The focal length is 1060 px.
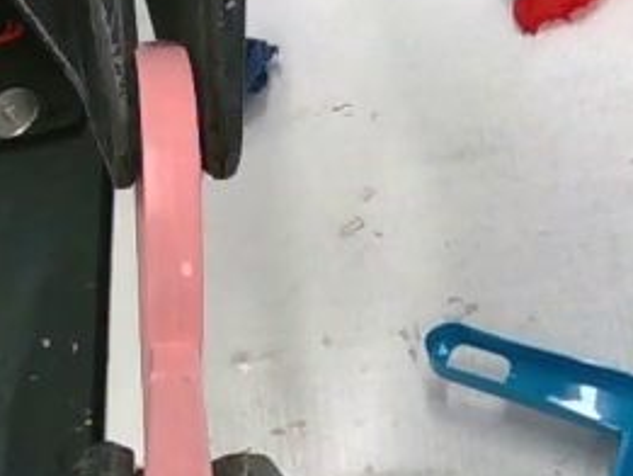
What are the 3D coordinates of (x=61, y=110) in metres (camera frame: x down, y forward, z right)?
(-0.062, 0.512, -0.125)

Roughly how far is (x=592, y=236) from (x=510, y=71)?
0.089 metres

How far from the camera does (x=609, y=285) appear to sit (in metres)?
0.407

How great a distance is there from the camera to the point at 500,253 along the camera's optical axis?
425 mm

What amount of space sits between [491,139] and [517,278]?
66 mm

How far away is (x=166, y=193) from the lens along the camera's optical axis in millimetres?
168

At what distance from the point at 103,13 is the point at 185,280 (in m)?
0.075

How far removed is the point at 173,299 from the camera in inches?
5.65

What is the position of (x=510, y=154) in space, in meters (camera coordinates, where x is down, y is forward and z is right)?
(-0.033, 0.447, 0.078)

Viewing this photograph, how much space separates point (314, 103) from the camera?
486 mm

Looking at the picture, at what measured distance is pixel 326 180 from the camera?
0.462 m

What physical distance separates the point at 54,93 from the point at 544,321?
263 millimetres

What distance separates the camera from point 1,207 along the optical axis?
1.628 ft

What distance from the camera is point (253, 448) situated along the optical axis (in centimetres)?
40.6

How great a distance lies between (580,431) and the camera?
0.381m

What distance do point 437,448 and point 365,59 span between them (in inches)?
7.42

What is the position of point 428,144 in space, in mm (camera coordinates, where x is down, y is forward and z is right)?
(-38, 460, 46)
